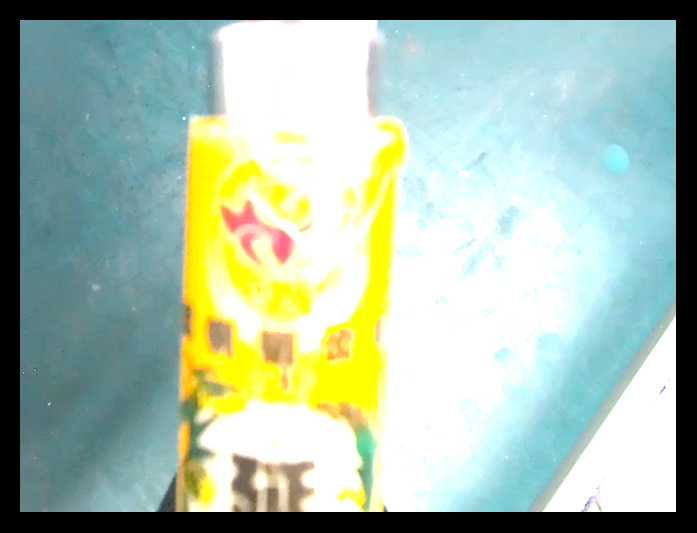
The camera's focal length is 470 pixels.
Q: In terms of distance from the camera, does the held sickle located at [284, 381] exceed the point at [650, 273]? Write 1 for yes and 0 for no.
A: 0
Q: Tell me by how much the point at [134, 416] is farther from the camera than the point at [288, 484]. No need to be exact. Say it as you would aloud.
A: one hundred nine millimetres
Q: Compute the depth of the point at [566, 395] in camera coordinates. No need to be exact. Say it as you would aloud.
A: two hundred four millimetres
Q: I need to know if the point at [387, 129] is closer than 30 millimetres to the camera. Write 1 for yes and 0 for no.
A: 0
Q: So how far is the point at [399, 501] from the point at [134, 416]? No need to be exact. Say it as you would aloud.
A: one hundred millimetres
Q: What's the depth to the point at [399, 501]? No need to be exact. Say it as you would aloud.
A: one hundred eighty-seven millimetres
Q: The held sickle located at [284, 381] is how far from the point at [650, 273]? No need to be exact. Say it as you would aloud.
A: two hundred seven millimetres
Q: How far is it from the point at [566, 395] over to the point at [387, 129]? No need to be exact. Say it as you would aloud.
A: one hundred eighty millimetres
